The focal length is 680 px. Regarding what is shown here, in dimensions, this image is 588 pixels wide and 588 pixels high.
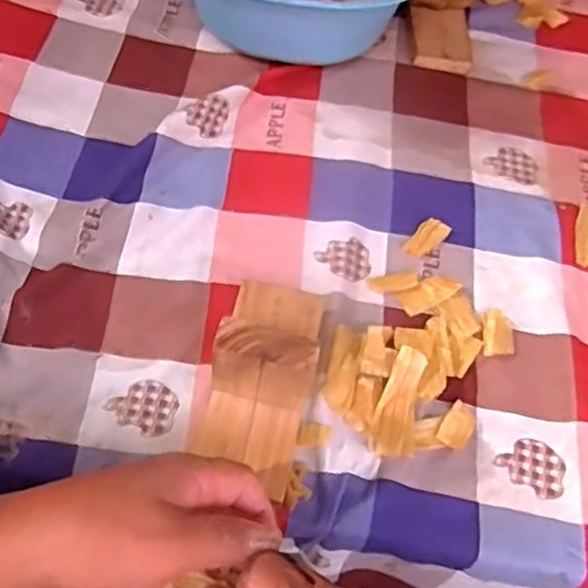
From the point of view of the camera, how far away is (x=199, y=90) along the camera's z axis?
26.02 inches

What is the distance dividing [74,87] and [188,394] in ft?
1.084

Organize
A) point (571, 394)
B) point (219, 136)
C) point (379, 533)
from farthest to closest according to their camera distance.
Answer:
point (219, 136) → point (571, 394) → point (379, 533)

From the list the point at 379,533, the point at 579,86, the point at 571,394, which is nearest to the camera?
the point at 379,533

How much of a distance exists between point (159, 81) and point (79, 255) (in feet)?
0.708

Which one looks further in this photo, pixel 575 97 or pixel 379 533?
pixel 575 97

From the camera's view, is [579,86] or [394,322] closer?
[394,322]

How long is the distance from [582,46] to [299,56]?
0.317 metres

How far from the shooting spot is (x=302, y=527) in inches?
18.52

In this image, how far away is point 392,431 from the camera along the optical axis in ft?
1.654

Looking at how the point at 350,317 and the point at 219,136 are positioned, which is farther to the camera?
the point at 219,136

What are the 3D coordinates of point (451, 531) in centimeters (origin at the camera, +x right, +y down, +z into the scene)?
(11.0, 16.6, 48.6)

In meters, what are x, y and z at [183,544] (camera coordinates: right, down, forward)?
(-0.052, 0.117, 0.318)

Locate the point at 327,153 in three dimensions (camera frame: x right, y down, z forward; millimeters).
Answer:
(31, -133, 634)

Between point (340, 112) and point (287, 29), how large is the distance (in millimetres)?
97

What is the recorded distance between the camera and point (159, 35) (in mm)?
683

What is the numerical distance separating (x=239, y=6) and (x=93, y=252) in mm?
286

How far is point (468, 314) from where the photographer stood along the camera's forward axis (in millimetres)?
561

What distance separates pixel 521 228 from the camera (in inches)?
24.19

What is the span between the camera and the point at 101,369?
19.86 inches

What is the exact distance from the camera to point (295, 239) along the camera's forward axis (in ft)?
1.918

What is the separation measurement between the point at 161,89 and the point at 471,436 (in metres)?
0.428

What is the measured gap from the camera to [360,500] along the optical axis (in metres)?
0.484
